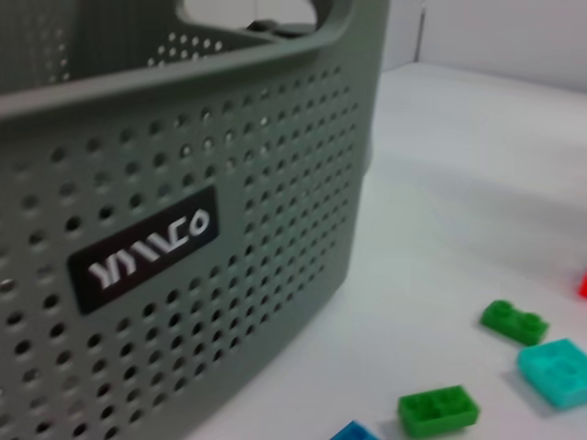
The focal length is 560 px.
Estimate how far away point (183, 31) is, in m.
0.379
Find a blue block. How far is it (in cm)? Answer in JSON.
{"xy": [555, 366], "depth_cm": 27.3}
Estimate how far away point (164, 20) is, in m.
0.383
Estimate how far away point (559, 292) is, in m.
0.349
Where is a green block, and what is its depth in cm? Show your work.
Position in the image: (445, 410)
Edge pixels: (400, 419), (475, 404)
Size in the image = sqrt((475 - 400)^2 + (419 - 404)^2) = 76 px
True size: about 3.3 cm
Distance = focal length * true size / size in the image = 560 * 3.3 / 76 = 24.3 cm
